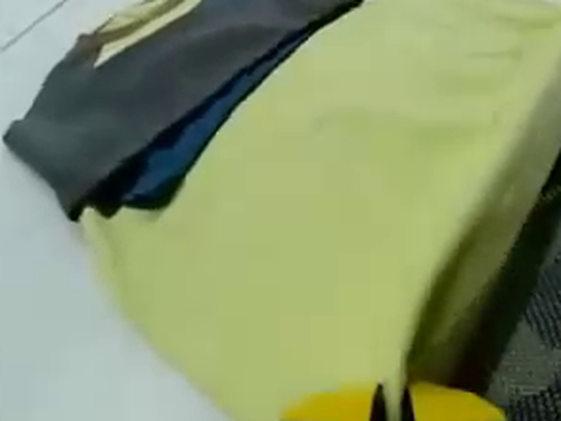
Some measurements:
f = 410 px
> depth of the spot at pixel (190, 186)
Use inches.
8.5 inches.
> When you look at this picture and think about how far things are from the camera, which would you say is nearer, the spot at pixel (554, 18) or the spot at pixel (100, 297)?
The spot at pixel (100, 297).
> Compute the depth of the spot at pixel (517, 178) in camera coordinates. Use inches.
5.7 inches.
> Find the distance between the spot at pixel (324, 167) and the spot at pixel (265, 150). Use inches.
1.4 inches.
